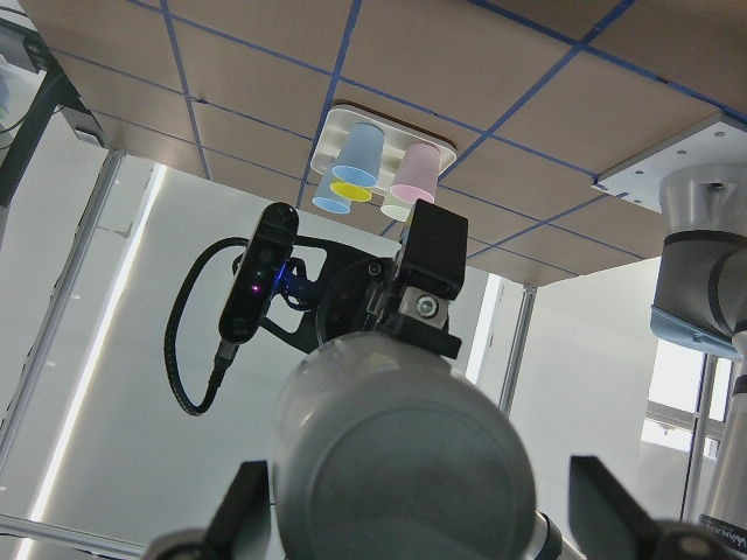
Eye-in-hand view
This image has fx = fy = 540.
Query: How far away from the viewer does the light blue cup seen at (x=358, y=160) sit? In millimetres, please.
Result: 852 millimetres or so.
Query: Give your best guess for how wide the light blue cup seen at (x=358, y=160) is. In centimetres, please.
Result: About 6.5 centimetres, judging by the image.
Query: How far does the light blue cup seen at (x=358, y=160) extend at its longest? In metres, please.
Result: 0.099 metres, roughly.
